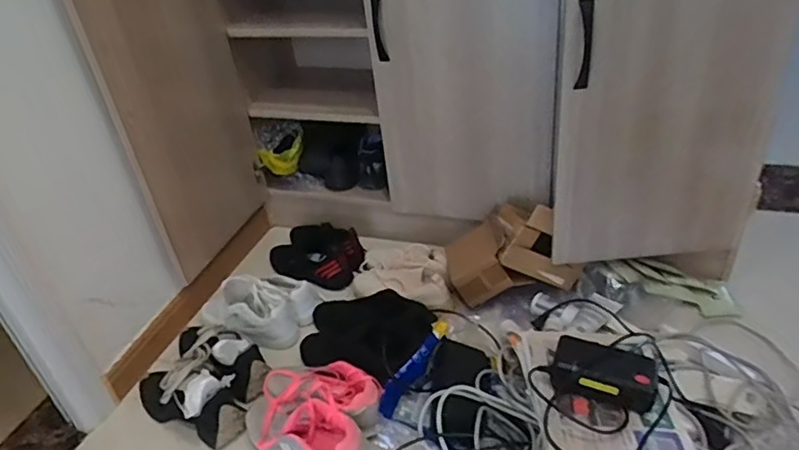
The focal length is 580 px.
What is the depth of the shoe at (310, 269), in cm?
142.3
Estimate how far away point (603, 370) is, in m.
0.89
